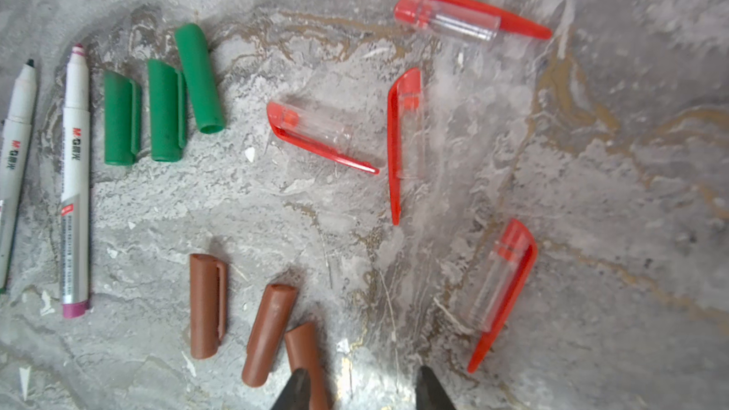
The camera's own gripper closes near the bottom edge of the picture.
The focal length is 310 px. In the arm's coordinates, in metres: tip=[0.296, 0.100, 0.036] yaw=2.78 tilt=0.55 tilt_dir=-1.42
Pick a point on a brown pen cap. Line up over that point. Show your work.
Brown pen cap: at (279, 295)
Spot straight below the gripper: (385, 350)
Gap right in the picture ≈ -0.041 m
Gap up in the picture ≈ 0.019 m
Picture right, in the arm's axes = (cos(yaw), sin(yaw)) = (cos(2.78), sin(2.78)) = (-0.935, 0.354)
Picture up, in the arm's axes = (-sin(yaw), cos(yaw)) = (-0.354, -0.935)
Move = gap right × picture right + gap up × picture up = -0.041 × (-0.935, 0.354) + 0.019 × (-0.354, -0.935) = (0.032, -0.032) m
Goal = tip + move = (0.296, 0.100) + (0.032, -0.032) = (0.328, 0.068) m
Length of the move = √(0.032² + (-0.032)²) = 0.045 m
Lined up already (within 0.02 m)? 0.045 ≥ 0.02, so no
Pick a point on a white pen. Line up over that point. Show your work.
White pen: at (74, 133)
Spot straight below the gripper: (385, 350)
Gap right in the picture ≈ -0.160 m
Gap up in the picture ≈ 0.088 m
Picture right, in the arm's axes = (cos(yaw), sin(yaw)) = (cos(2.78), sin(2.78)) = (-0.935, 0.354)
Picture up, in the arm's axes = (-sin(yaw), cos(yaw)) = (-0.354, -0.935)
Move = gap right × picture right + gap up × picture up = -0.160 × (-0.935, 0.354) + 0.088 × (-0.354, -0.935) = (0.118, -0.139) m
Goal = tip + move = (0.296, 0.100) + (0.118, -0.139) = (0.414, -0.039) m
Length of the move = √(0.118² + (-0.139)²) = 0.182 m
Lined up already (within 0.02 m)? 0.182 ≥ 0.02, so no
